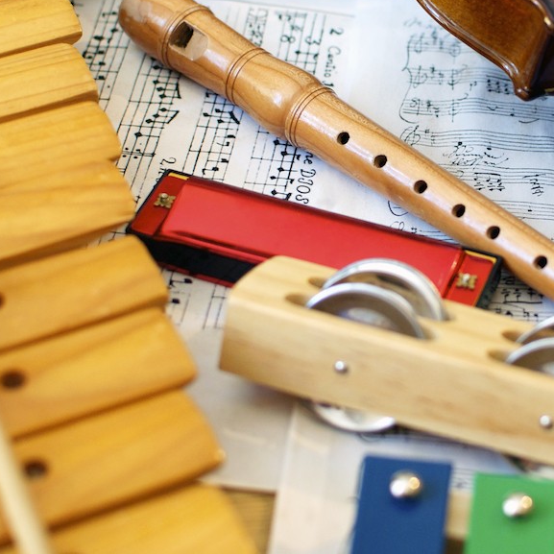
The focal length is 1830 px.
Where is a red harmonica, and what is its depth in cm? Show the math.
Position in the image: (289, 231)
Opposite edges: (137, 213), (499, 271)
Apparent size = √((499 − 137)² + (271 − 213)²) = 367 px
Real size ≈ 10.2 cm
Distance = focal length × real size ÷ apparent size = 1830 × 10.2 ÷ 367 = 50.9 cm
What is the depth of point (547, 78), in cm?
52.0
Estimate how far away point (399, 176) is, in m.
0.517
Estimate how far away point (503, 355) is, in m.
0.459
